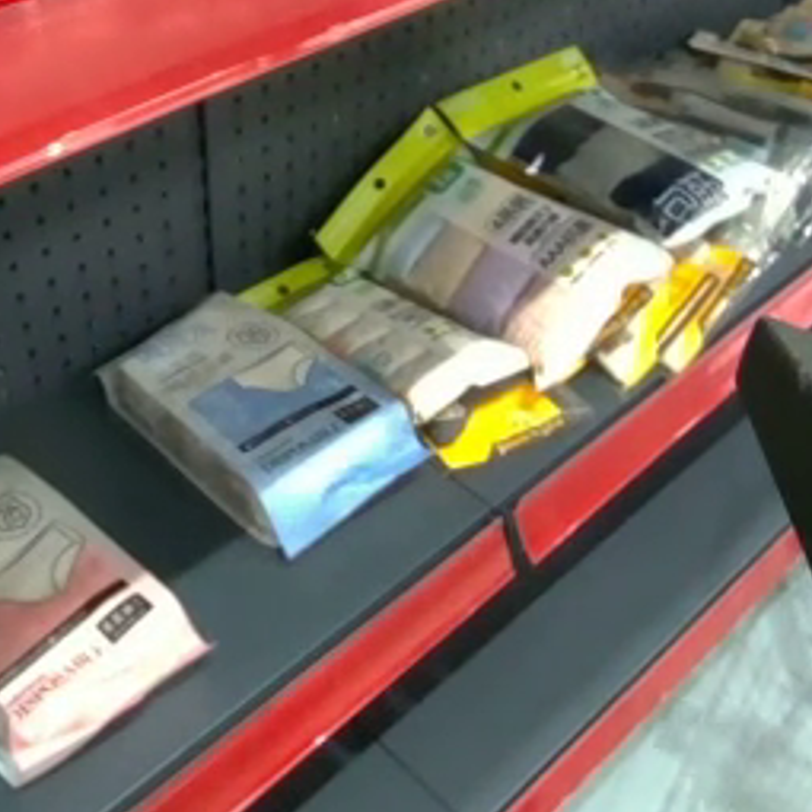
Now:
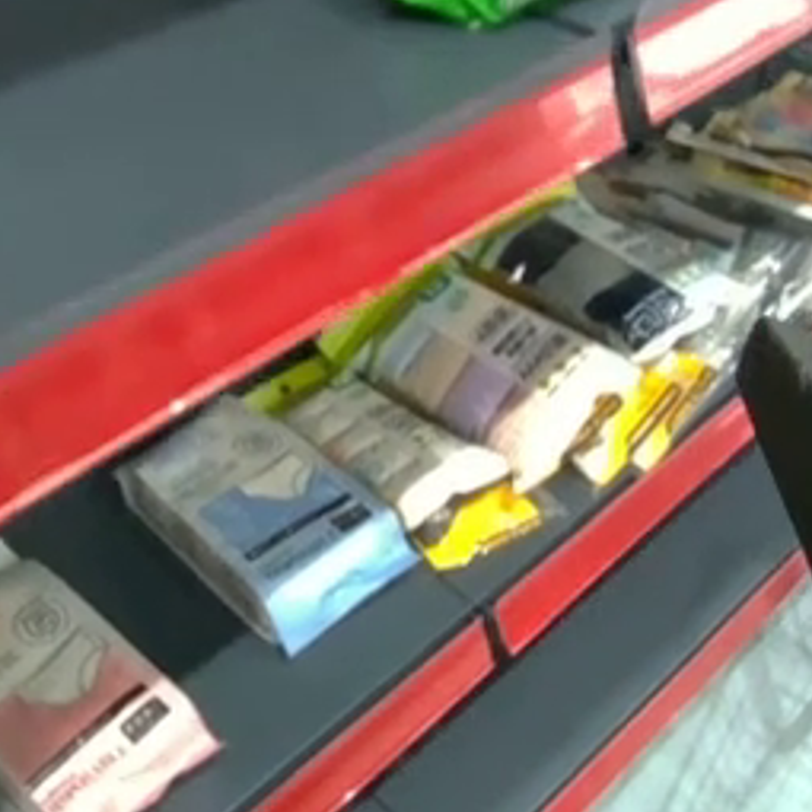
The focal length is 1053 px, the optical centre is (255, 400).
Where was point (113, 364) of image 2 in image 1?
[64, 36]
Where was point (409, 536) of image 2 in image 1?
[419, 431]
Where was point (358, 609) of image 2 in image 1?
[364, 508]
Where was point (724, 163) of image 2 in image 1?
[752, 70]
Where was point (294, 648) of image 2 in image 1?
[294, 549]
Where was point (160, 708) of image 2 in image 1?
[142, 605]
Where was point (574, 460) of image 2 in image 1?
[599, 358]
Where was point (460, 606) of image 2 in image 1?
[476, 508]
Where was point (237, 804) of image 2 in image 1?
[229, 712]
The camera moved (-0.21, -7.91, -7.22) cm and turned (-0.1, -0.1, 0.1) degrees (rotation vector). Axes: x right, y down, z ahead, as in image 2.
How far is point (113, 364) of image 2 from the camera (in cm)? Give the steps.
Match in image 1: (64, 36)
Lens distortion: small
With the camera's turn undone = (64, 36) rotated by (0.1, 0.1, -0.1) degrees = (65, 34)
Shift in y = 34 - 364 = -330 px
Pixels from centre = 34 - 400 = -366 px
Depth = (focal length * move down - pixels from centre * move ahead) / shift = (1053 * (-7.91) - (-366) * (-7.22)) / (-330) = (-8329.23 - 2642.52) / (-330) = -10971.75 / (-330) = 33.2 cm
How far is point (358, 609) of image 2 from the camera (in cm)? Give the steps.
Match in image 1: (364, 508)
Lens distortion: small
With the camera's turn undone = (364, 508) rotated by (0.1, 0.1, -0.1) degrees = (366, 506)
Shift in y = 506 - 609 = -103 px
Pixels from centre = 506 - 400 = 106 px
Depth = (focal length * move down - pixels from centre * move ahead) / shift = (1053 * (-7.91) - 106 * (-7.22)) / (-103) = (-8329.23 - (-765.32)) / (-103) = -7563.91 / (-103) = 73.4 cm
